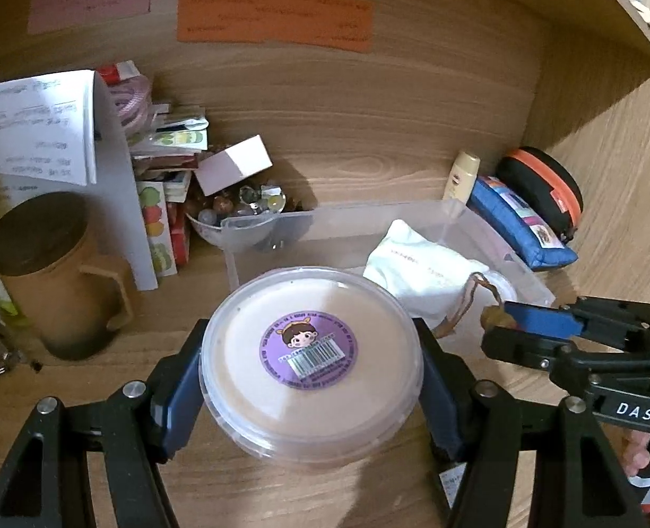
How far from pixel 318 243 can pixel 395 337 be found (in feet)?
0.725

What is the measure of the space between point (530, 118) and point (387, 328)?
1.727ft

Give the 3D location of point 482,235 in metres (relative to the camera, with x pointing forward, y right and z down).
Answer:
(0.318, 0.167, -0.028)

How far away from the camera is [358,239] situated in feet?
1.077

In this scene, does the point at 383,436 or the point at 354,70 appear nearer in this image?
the point at 383,436

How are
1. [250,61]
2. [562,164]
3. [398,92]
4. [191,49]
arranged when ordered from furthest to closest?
[562,164]
[398,92]
[250,61]
[191,49]

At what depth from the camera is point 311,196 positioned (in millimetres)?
419

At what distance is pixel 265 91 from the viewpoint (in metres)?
0.314

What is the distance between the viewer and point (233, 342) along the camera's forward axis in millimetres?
93

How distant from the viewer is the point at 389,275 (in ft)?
0.913

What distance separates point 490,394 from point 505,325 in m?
0.117

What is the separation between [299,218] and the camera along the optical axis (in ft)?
0.937

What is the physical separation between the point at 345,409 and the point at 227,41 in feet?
1.101

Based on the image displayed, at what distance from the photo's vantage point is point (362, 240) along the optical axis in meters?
0.331

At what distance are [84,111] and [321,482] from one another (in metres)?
0.270

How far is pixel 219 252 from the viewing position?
0.342 m

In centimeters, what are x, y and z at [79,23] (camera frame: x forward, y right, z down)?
(18.7, -24.5, -23.6)

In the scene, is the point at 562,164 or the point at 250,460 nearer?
the point at 250,460

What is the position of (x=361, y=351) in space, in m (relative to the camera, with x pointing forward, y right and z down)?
(0.095, 0.011, 0.026)

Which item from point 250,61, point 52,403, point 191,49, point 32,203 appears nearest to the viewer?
point 52,403

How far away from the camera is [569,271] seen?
40.4 cm

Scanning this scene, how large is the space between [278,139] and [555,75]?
0.444 m

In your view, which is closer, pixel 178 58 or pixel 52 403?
pixel 52 403
